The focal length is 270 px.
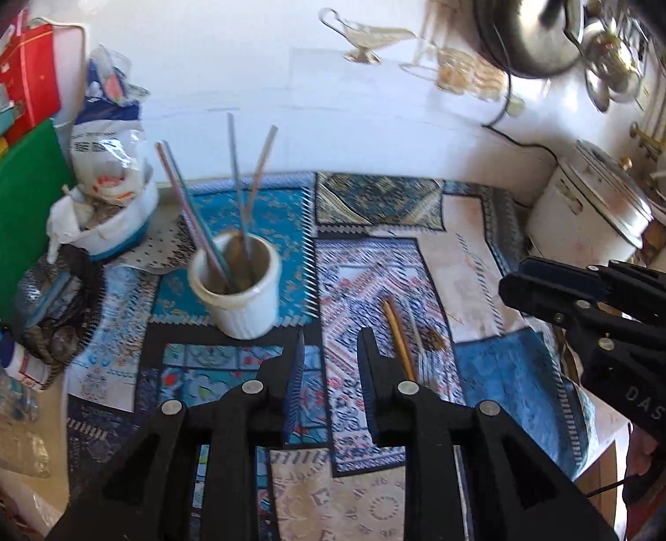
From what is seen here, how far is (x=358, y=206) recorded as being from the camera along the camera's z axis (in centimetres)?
47.7

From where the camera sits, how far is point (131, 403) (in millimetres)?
224

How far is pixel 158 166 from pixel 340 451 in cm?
50.8

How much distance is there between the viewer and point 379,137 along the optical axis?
39.8cm

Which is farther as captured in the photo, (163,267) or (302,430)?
(163,267)

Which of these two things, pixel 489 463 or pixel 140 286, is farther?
pixel 140 286

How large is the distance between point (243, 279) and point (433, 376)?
25.6 cm

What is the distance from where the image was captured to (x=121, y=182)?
26.9cm

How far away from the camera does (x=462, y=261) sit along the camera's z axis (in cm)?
42.7

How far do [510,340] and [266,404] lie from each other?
401mm

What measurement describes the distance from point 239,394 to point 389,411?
0.04 meters

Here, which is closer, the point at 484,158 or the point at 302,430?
the point at 302,430

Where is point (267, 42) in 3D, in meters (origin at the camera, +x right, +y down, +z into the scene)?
(-0.085, -0.298, 0.252)

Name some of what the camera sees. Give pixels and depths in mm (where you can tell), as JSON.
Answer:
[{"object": "patchwork cloth", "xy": [476, 258], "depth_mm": 442}, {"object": "green board", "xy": [14, 214]}, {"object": "white pot", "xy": [590, 209]}, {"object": "white ribbed cup", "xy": [239, 288]}, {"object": "dark basket", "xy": [63, 302]}, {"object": "white tiled wall", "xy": [287, 95], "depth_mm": 328}]

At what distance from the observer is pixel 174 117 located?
1.046 feet

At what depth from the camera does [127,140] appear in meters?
0.24

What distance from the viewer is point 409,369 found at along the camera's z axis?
303 mm

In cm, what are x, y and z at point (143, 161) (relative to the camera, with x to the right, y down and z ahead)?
(-26.6, -15.3, 28.7)
